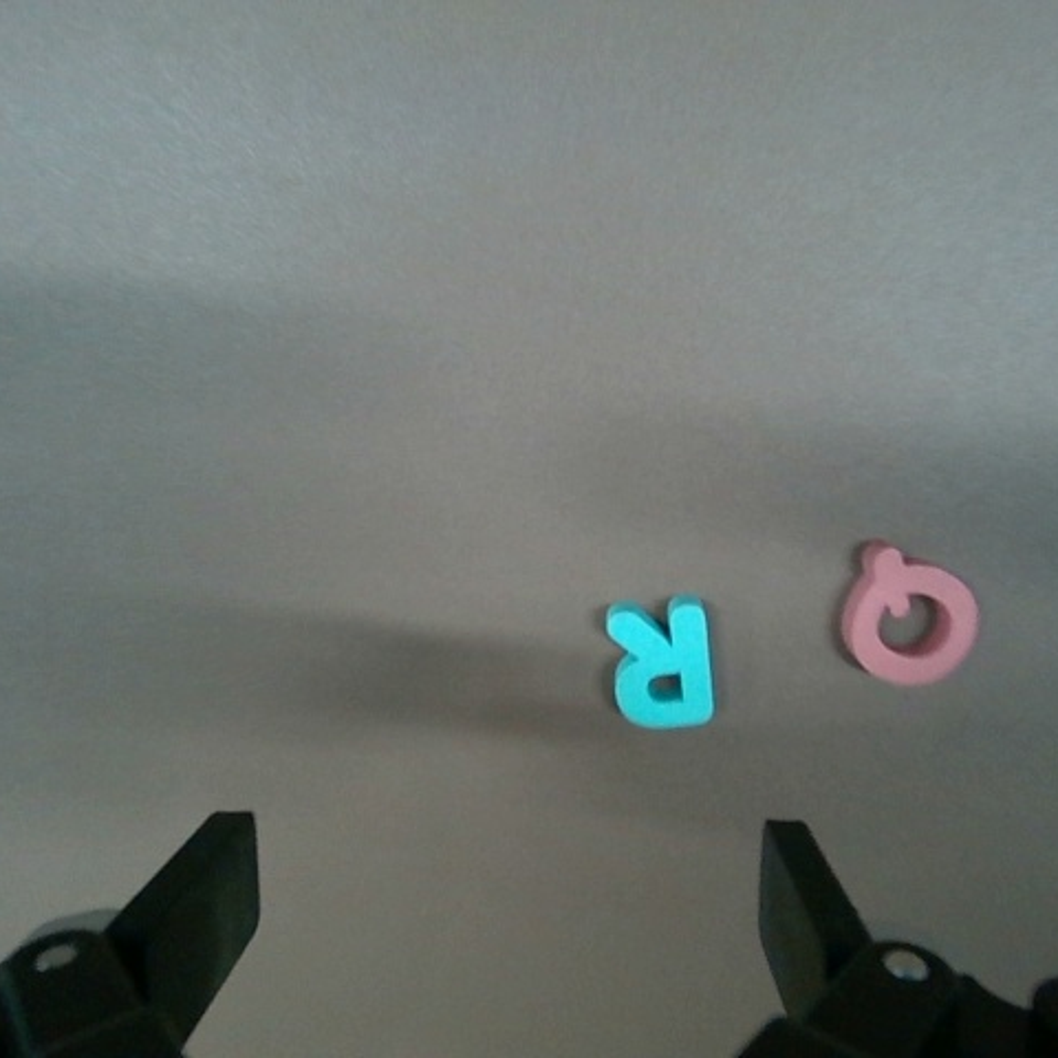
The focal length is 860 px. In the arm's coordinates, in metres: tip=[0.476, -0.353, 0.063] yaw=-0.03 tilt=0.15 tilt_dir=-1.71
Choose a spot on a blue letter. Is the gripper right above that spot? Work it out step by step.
Blue letter: pixel (653, 660)
Where the gripper would land: (530, 709)
Gap right in the image ≈ 0.033 m
Gap up in the image ≈ 0.017 m
Image right, in the arm's axes = (cos(yaw), sin(yaw)) = (cos(-0.03), sin(-0.03)) = (1.000, -0.030)
Image up, in the arm's axes = (-sin(yaw), cos(yaw)) = (0.030, 1.000)
Move = gap right × image right + gap up × image up = 0.033 × (1.000, -0.030) + 0.017 × (0.030, 1.000) = (0.034, 0.016) m
New position = tip + move = (0.476, -0.353) + (0.034, 0.016) = (0.510, -0.337) m
Length of the move = √(0.034² + 0.016²) = 0.038 m
Lined up (within 0.02 m)? 0.038 ≥ 0.02, so no
